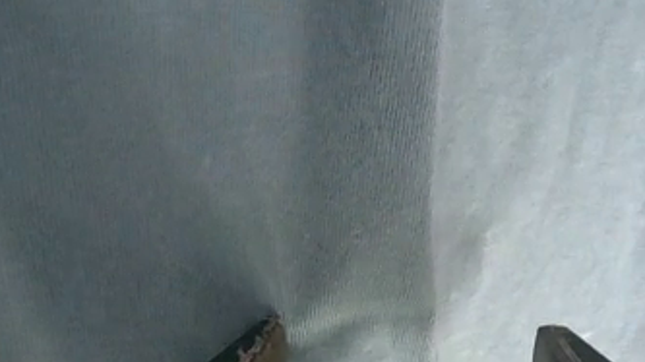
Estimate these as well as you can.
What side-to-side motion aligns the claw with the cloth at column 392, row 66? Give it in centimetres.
left 0.3 centimeters
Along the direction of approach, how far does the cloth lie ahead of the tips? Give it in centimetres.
2.8 centimeters
